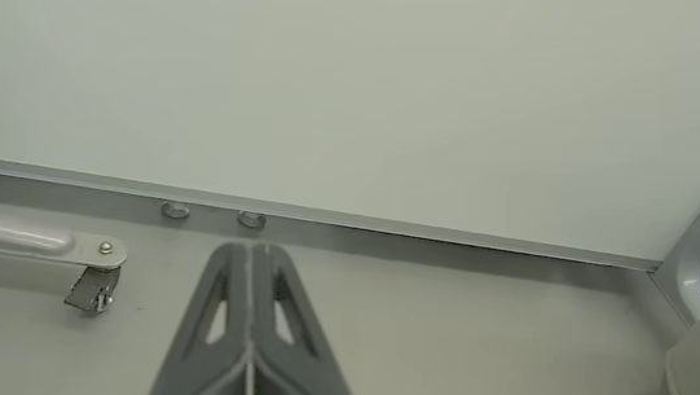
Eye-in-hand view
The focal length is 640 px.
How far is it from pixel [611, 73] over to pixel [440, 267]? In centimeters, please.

32.1

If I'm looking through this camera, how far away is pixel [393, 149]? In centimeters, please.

75.7

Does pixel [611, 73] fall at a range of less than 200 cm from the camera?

Yes

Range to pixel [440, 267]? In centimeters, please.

90.4

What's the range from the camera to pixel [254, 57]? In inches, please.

26.0

